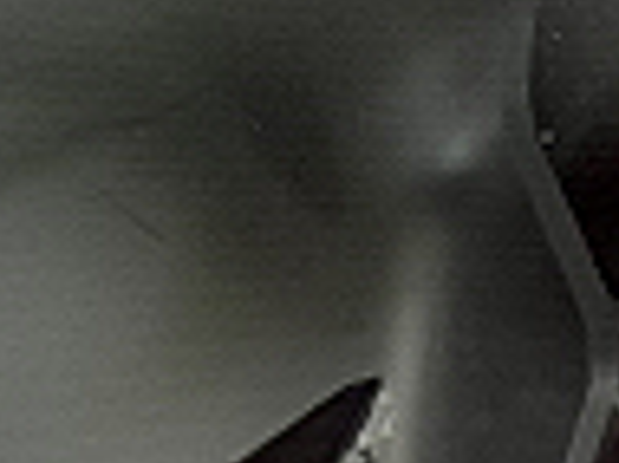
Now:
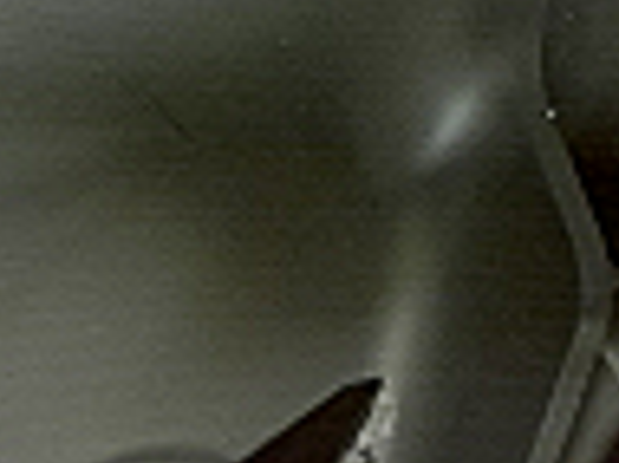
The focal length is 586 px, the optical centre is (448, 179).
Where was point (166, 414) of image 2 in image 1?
out of view
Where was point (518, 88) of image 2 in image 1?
[507, 126]
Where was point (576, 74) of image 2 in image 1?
[568, 91]
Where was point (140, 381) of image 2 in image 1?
out of view
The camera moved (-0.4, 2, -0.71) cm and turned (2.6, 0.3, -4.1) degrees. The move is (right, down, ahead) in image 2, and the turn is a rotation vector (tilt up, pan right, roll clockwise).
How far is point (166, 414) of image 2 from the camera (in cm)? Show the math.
Same point in image 1: out of view, so can't triangulate
Estimated depth: about 14.6 cm
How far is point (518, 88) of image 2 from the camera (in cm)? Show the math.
Same point in image 1: (507, 126)
Lens distortion: small
Without the rotation = (507, 126) rotated by (-2.6, -0.3, 4.1) degrees = (506, 157)
Shift in y = 157 - 88 = 69 px
Pixels from centre = 157 - 179 = -22 px
Depth = (focal length * move down - pixels from centre * move ahead) / shift = (586 * 2 - (-22) * (-0.71)) / 69 = (1172 - 15.62) / 69 = 1156.38 / 69 = 16.8 cm
